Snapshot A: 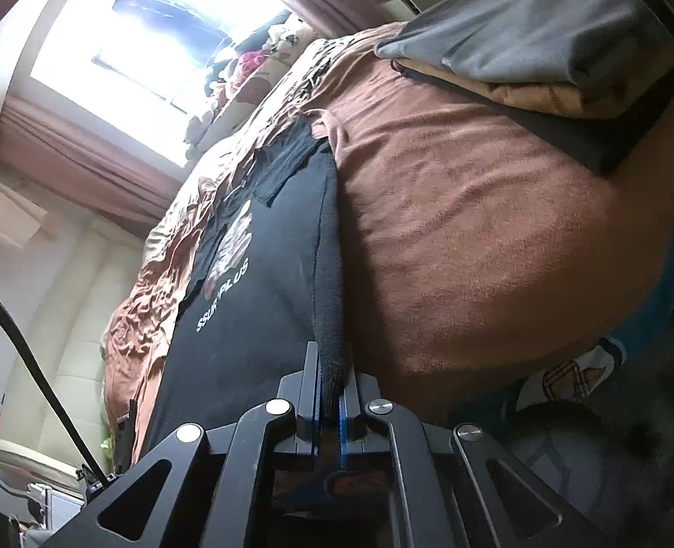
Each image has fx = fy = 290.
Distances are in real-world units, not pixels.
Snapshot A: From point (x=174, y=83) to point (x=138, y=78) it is 37 cm.
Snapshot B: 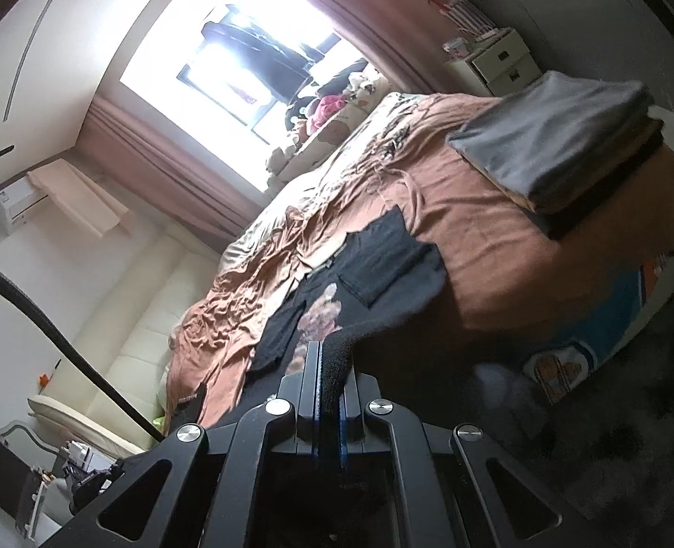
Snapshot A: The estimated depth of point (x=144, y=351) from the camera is 89 cm.
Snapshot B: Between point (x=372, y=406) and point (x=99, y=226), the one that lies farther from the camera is point (x=99, y=226).
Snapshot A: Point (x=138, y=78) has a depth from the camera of 178 cm.
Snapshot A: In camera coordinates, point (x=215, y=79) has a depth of 185 cm.
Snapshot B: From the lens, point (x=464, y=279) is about 34 cm away.
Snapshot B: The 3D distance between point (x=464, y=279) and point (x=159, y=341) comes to 169 cm.
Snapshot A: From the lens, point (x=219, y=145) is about 140 cm away.
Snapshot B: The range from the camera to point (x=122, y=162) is 177 cm.
